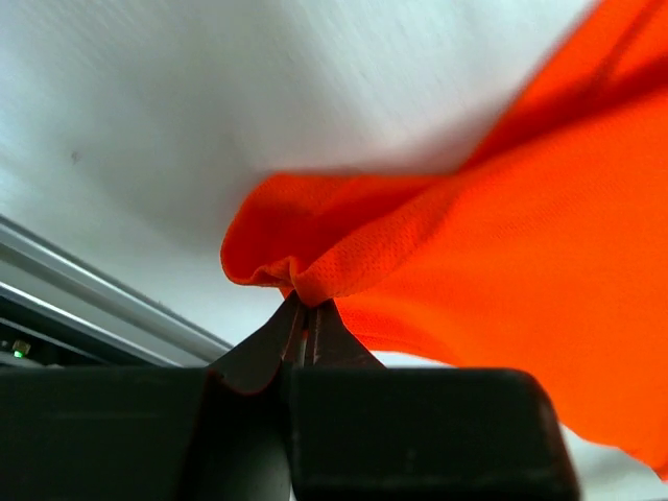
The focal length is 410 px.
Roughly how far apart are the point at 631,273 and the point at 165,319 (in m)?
0.217

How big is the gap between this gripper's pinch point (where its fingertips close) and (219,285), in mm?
55

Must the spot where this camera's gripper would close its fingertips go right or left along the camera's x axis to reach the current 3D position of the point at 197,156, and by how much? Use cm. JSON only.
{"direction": "left", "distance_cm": 3.6}

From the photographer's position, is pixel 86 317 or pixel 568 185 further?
pixel 86 317

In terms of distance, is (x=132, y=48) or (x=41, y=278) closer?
(x=132, y=48)

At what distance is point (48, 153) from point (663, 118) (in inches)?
7.35

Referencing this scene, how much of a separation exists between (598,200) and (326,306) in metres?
0.101

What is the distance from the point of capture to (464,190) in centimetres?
13.2

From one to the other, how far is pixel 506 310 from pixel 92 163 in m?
0.177

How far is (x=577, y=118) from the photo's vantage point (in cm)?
12.0

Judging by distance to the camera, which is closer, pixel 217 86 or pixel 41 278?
pixel 217 86

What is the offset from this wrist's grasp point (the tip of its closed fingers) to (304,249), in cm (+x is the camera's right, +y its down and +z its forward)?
(-0.3, -1.8, 0.2)

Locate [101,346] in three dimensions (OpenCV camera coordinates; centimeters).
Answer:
(-12.1, 4.9, 21.9)

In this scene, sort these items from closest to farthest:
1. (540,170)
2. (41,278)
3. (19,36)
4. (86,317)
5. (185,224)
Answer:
(19,36), (540,170), (185,224), (41,278), (86,317)

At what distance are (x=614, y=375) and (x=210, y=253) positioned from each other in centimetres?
23.8

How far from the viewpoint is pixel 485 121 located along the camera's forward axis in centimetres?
12.3

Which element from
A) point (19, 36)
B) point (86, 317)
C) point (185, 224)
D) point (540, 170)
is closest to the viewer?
point (19, 36)

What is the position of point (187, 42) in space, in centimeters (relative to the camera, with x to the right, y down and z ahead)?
(-3.6, -5.4, 10.4)

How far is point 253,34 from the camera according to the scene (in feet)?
0.338

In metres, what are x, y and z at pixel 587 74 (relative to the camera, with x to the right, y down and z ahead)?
(0.072, -0.049, 0.111)

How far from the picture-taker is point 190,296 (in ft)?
0.626

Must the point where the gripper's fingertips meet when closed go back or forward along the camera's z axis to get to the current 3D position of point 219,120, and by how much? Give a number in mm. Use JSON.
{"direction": "back", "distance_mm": 28}

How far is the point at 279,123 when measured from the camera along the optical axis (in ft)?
0.402

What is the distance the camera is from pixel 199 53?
10.6 centimetres

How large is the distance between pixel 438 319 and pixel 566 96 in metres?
0.104

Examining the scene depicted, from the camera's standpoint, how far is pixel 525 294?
0.179m

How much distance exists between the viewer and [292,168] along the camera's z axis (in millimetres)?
135
